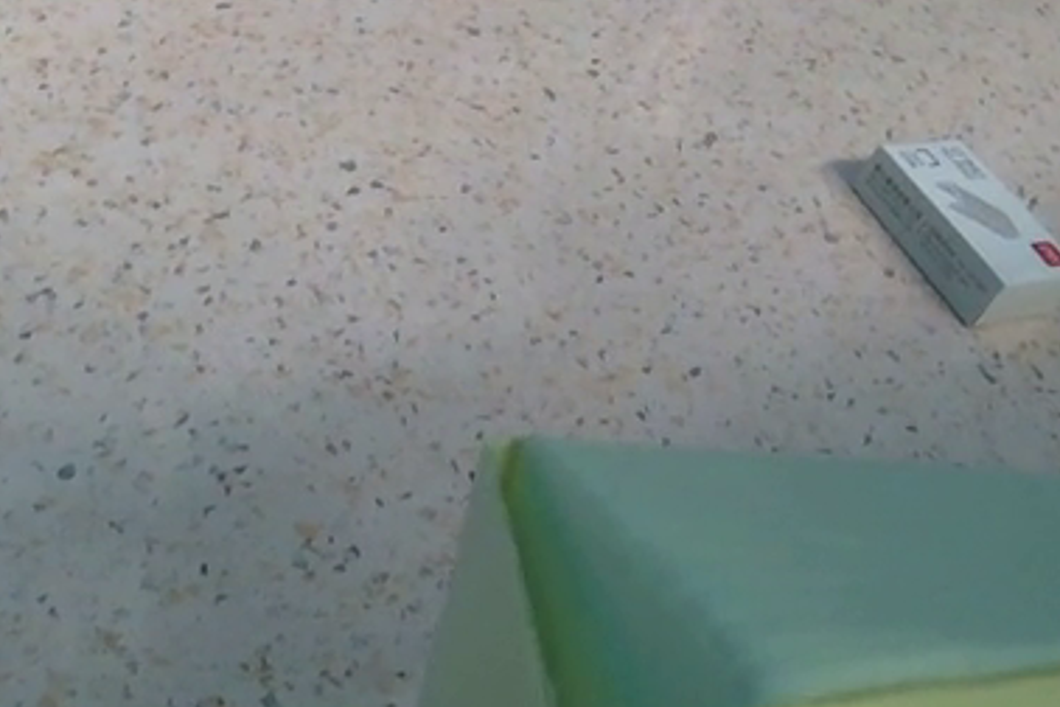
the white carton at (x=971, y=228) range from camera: 28 centimeters.
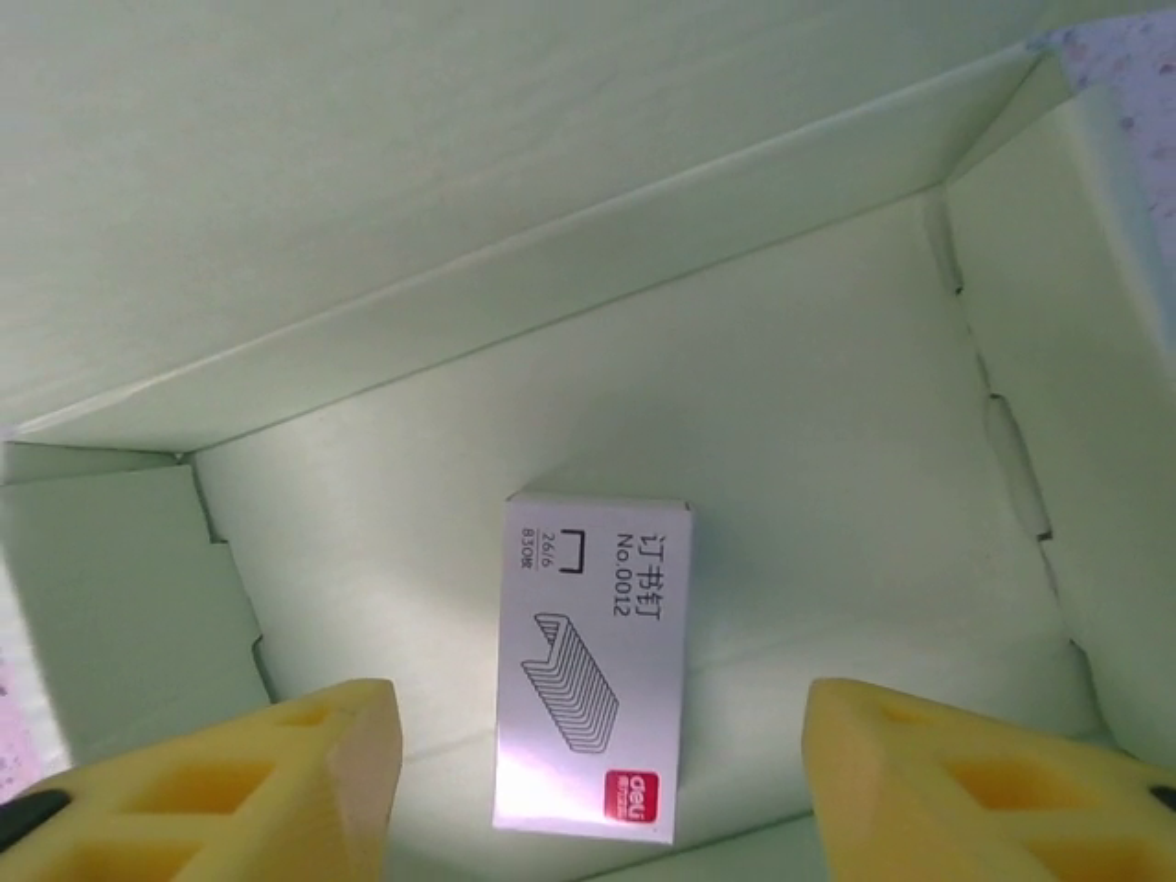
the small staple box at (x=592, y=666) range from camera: 11 centimeters.
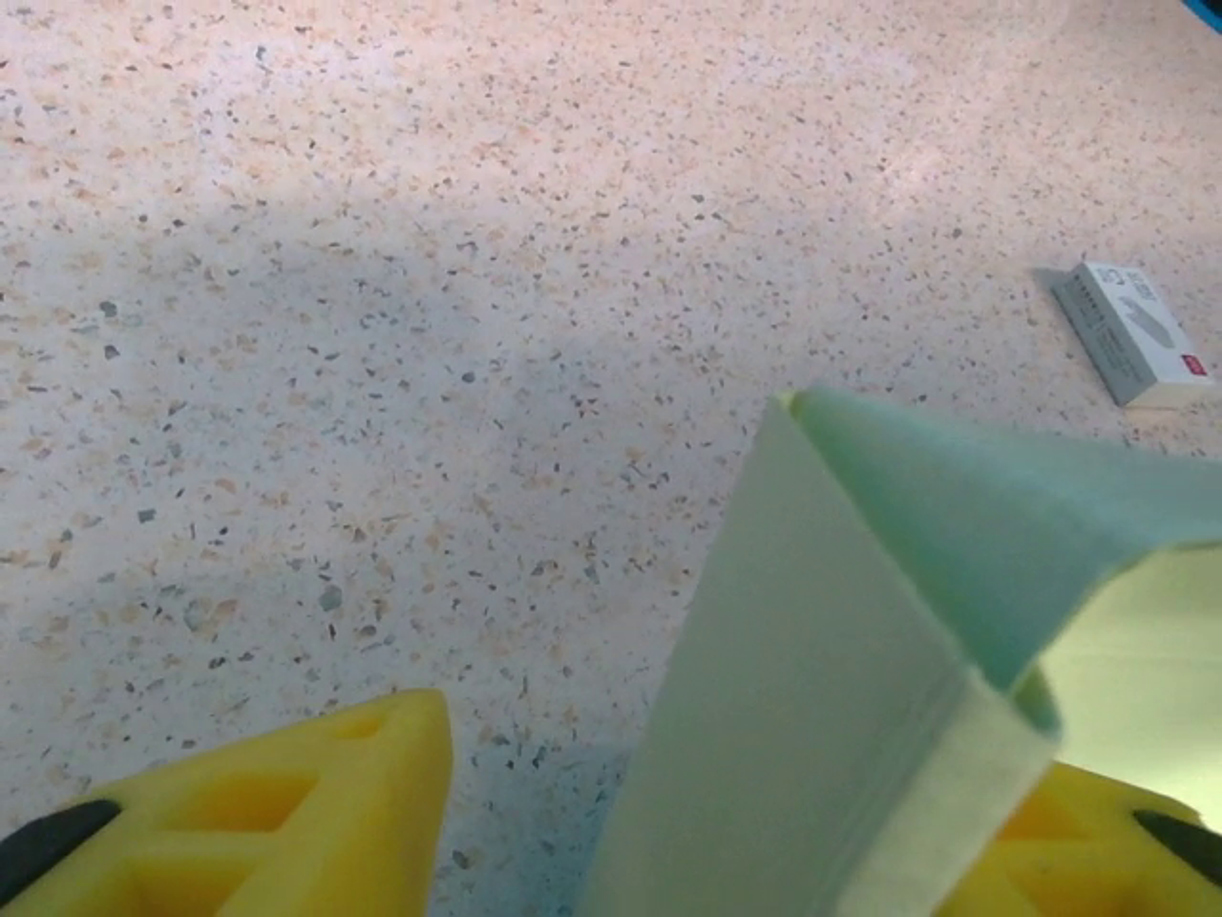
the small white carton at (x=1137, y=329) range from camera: 26 centimeters.
